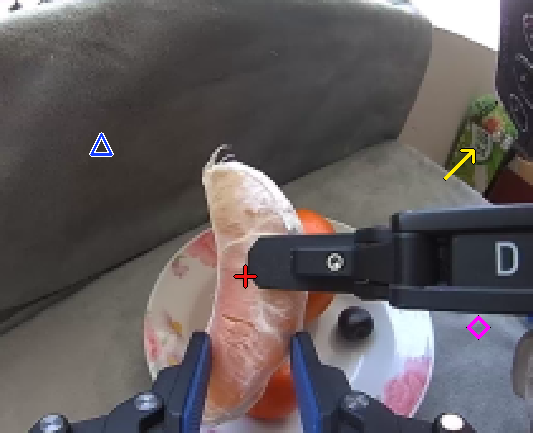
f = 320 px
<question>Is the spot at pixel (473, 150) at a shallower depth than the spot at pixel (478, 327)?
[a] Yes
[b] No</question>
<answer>b</answer>
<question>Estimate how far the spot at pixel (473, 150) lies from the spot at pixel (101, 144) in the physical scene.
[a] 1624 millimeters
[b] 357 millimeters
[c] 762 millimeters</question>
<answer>c</answer>
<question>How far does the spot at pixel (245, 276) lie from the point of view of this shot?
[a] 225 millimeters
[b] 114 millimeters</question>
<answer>b</answer>
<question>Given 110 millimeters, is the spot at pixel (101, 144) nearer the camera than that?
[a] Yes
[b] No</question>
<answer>b</answer>
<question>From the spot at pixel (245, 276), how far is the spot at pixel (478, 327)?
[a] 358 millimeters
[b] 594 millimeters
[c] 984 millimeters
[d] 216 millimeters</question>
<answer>d</answer>
